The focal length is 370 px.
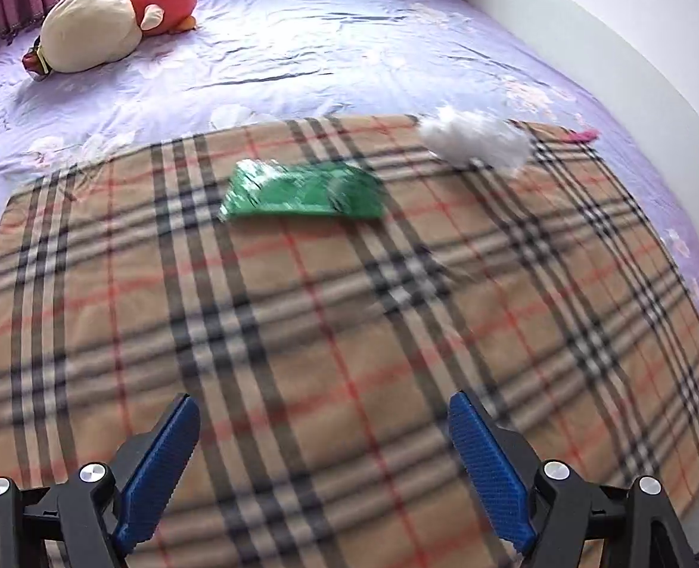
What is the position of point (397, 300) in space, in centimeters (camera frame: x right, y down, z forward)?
(2.5, 0.8, 18.8)

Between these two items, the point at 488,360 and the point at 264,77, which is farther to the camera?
the point at 264,77

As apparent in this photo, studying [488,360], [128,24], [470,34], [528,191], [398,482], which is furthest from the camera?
[470,34]

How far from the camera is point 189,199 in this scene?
0.203 m

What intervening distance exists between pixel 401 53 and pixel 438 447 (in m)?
1.058

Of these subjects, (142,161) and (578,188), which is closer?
(142,161)

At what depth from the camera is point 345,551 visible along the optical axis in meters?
0.122

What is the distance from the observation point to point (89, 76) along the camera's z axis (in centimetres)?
66.8

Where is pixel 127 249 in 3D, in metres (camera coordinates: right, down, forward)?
(-0.124, -0.021, 0.179)

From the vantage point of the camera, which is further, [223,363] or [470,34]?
[470,34]

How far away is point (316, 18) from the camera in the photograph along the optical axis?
0.954m

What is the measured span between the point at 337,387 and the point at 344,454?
0.100ft

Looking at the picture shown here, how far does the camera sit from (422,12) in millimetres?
1159

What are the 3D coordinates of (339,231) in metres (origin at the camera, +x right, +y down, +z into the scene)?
(-0.005, -0.030, 0.206)

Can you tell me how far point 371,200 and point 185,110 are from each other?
0.601 meters

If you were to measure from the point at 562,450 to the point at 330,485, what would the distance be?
12.5 cm

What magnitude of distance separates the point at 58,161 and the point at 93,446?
2.120 ft

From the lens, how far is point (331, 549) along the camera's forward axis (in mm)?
122

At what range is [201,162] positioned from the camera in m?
0.221

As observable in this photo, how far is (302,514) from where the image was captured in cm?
12.9

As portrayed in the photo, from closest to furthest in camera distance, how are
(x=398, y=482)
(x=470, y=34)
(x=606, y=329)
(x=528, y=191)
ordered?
(x=398, y=482), (x=606, y=329), (x=528, y=191), (x=470, y=34)

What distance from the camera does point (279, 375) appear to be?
158 mm

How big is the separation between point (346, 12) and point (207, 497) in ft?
4.510
